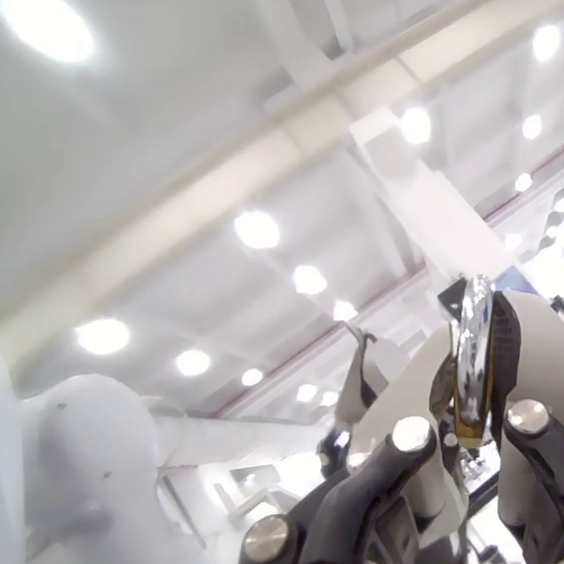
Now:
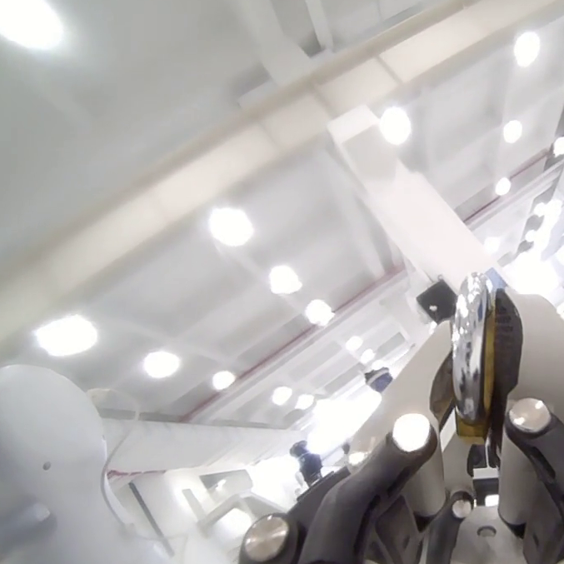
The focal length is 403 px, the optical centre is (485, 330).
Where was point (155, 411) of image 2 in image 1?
[187, 408]
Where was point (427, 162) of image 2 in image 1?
[447, 160]
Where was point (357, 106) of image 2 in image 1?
[378, 107]
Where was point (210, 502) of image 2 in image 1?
[240, 496]
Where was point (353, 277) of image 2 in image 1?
[376, 276]
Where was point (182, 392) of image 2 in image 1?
[212, 390]
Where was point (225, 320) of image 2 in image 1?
[253, 318]
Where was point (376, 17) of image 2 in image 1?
[395, 19]
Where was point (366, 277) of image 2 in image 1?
[389, 276]
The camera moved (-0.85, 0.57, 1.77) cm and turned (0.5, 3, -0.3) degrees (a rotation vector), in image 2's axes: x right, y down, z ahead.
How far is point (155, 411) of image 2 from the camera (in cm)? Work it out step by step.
Match in image 1: (187, 408)
Lens distortion: too large to triangulate
Depth ≈ 402.7 cm
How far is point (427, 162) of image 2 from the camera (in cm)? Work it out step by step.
Match in image 1: (447, 160)
Lens distortion: small
Without the rotation = (447, 160) rotated by (-0.5, -3, 0.3) degrees = (427, 163)
Shift in y = 163 − 162 = 1 px, too small to triangulate
Depth ≈ 350.8 cm
